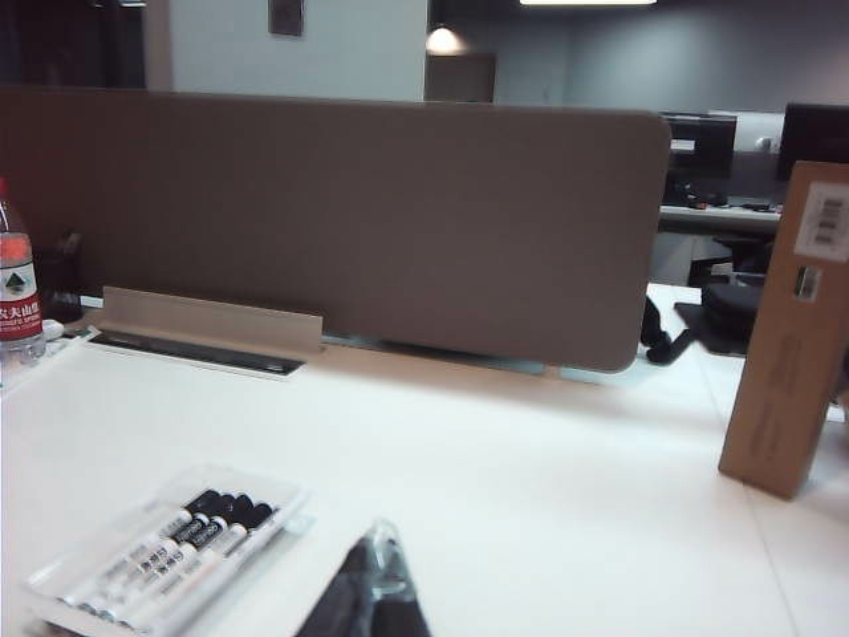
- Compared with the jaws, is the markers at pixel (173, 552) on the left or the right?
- Pretty sure it's left.
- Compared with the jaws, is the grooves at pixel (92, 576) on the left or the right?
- Pretty sure it's left.
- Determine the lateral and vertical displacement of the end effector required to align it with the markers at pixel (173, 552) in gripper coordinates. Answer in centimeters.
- It's 16.9 centimeters to the left and 26.7 centimeters down.
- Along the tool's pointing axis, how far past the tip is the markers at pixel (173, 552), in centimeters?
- Approx. 19.9 centimeters.
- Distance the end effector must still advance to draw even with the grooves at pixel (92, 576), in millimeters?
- Something like 173 millimeters.
